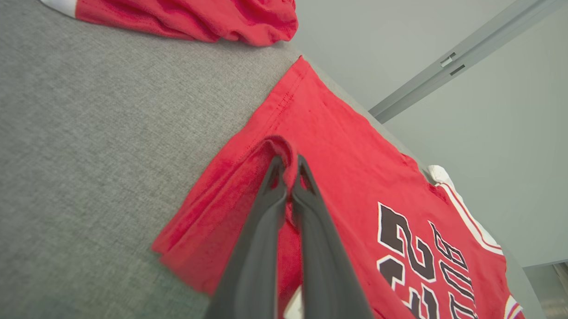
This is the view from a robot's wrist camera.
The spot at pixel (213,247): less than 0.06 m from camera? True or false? false
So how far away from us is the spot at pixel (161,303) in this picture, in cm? 9.3 cm
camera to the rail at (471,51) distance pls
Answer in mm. 481 mm
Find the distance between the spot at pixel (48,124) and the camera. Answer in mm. 94 mm
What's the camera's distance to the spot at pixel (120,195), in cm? 10.0 cm
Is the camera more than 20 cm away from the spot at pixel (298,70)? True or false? true
